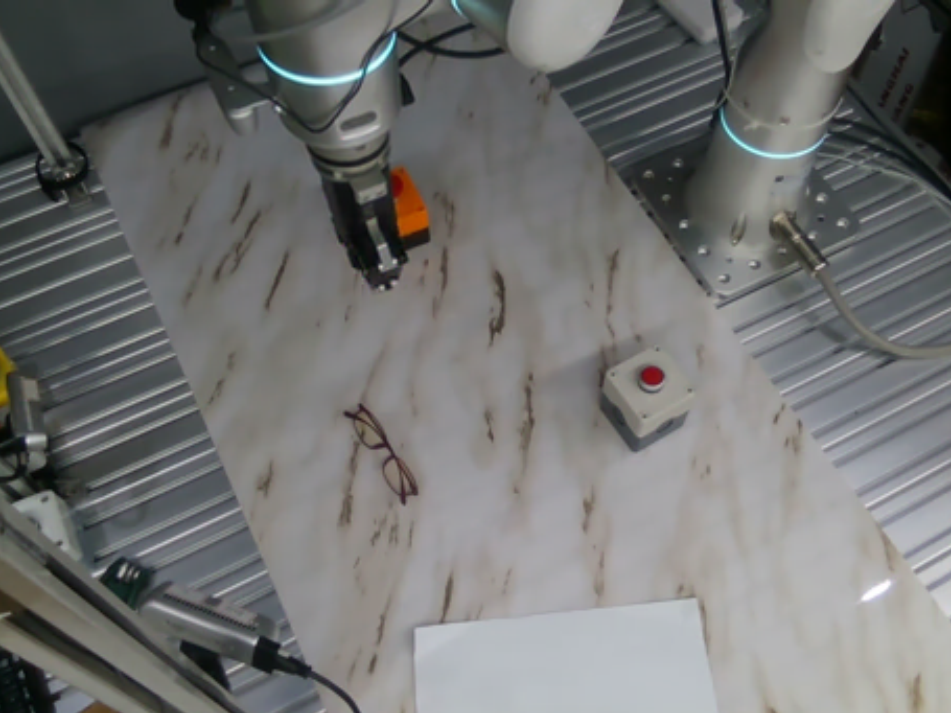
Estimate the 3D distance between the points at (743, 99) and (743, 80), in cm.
2.1
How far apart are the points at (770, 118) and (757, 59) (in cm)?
6.8
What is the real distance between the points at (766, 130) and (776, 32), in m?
0.12
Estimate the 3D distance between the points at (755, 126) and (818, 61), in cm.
11.3
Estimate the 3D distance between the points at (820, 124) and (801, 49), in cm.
12.9
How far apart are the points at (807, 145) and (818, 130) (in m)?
0.02
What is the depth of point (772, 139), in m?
1.06
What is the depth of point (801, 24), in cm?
92.2
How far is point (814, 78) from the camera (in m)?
0.98
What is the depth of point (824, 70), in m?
0.97
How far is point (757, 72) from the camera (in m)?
1.01
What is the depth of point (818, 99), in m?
1.01
